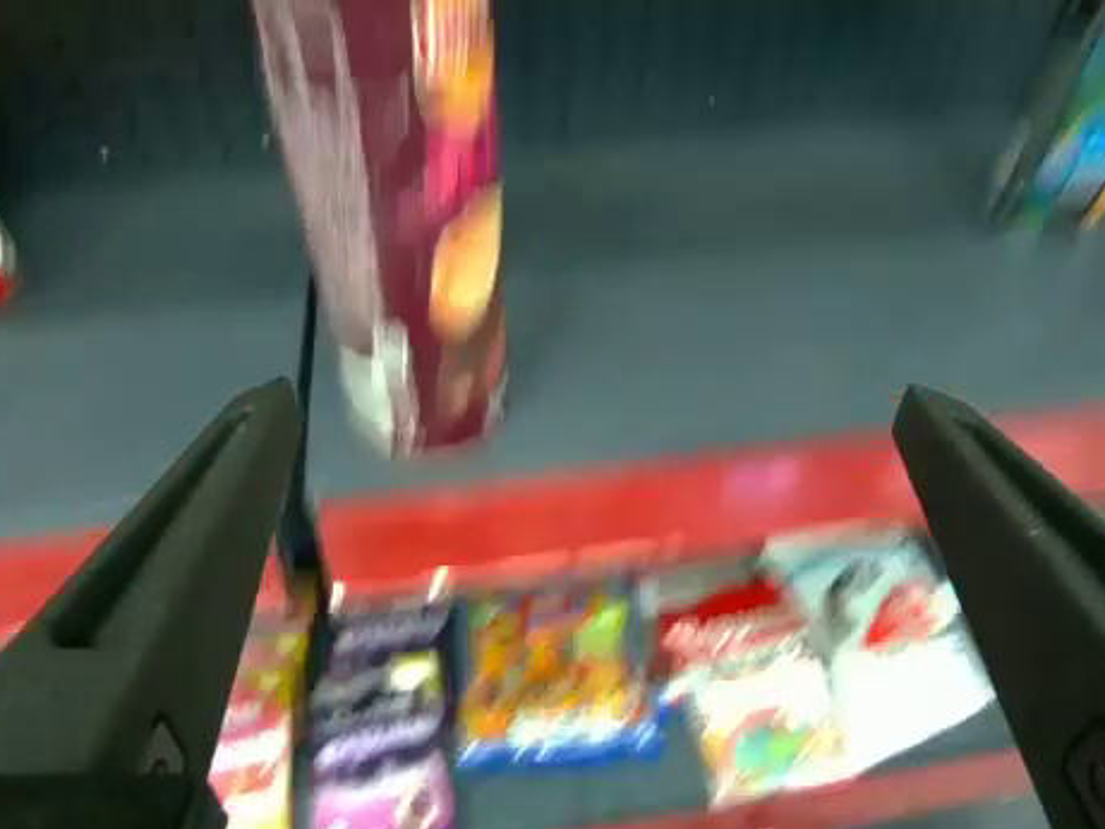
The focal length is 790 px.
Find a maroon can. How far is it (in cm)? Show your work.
Location: (411, 216)
Edges: (304, 228), (501, 220)
Apparent size = √((501 - 304)² + (228 - 220)²) = 197 px
True size ≈ 6.4 cm
Distance = focal length × true size / apparent size = 790 × 6.4 / 197 = 25.7 cm
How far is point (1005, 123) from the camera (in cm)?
54.5
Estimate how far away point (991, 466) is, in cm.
10.7
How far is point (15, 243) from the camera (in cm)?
43.6
